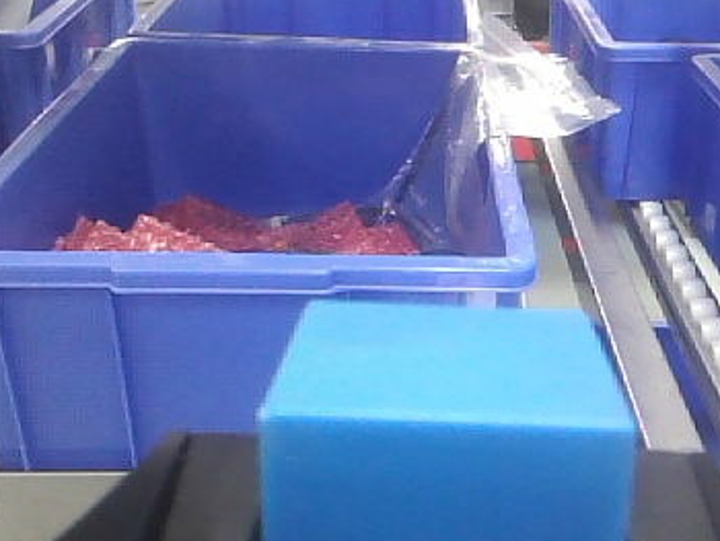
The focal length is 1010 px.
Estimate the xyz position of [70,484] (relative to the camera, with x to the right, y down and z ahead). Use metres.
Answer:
(-0.180, 0.134, 0.644)

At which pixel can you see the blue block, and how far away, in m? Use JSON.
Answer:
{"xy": [445, 509], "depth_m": 0.091}

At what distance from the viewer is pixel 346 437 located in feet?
0.287

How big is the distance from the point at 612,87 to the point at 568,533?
98.1 centimetres

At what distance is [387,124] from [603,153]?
235 millimetres

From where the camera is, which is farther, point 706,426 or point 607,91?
point 607,91

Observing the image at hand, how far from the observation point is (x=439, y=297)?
0.567 m

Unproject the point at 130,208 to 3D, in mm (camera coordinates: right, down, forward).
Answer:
(-209, -56, 945)

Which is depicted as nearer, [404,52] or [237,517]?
[237,517]

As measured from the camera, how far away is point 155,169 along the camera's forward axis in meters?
1.025

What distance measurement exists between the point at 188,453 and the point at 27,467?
1.922ft

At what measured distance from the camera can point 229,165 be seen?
3.373 ft

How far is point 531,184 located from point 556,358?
1102 mm

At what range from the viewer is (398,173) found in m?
1.003

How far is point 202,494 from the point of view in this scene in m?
0.102

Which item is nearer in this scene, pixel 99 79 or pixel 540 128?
pixel 540 128

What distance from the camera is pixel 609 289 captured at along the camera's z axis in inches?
33.28

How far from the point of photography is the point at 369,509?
0.300 ft
